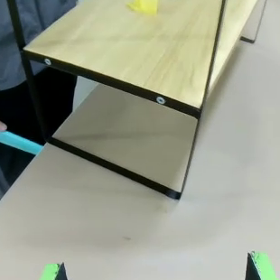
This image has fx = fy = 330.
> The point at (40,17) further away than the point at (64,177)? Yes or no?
yes
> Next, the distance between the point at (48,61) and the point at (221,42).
approx 18.6 cm
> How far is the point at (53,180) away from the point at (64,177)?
About 1.5 cm apart.
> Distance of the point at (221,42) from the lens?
Depth: 34.2 cm.
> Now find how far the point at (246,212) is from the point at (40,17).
Somewhere around 49.3 cm.
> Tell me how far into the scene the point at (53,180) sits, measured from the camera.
41.9 cm.
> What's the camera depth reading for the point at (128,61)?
Around 31.6 cm.
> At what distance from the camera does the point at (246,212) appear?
Close to 39.5 cm.
